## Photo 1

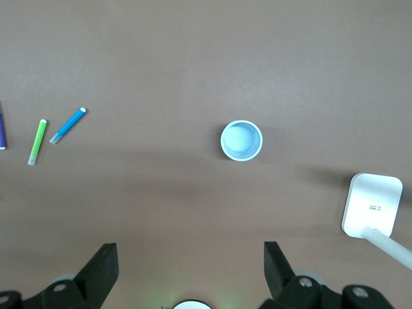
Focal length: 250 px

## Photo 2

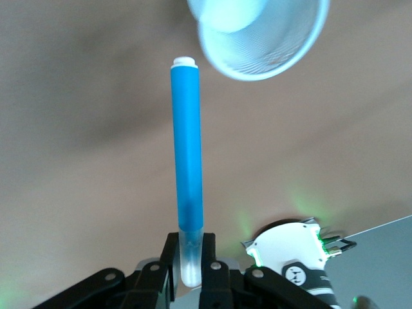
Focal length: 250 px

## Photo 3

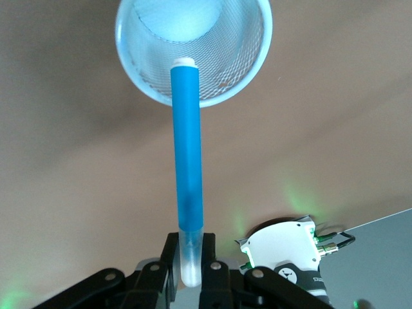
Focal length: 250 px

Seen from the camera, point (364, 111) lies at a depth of 34.9 centimetres.
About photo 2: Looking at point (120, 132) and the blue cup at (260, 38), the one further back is point (120, 132).
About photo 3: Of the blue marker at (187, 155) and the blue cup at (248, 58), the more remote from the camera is the blue cup.
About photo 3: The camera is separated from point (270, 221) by 56.5 centimetres.
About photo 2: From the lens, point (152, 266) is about 11.7 centimetres away.
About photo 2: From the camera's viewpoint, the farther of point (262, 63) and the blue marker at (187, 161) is point (262, 63).
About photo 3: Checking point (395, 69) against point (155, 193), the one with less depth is point (395, 69).
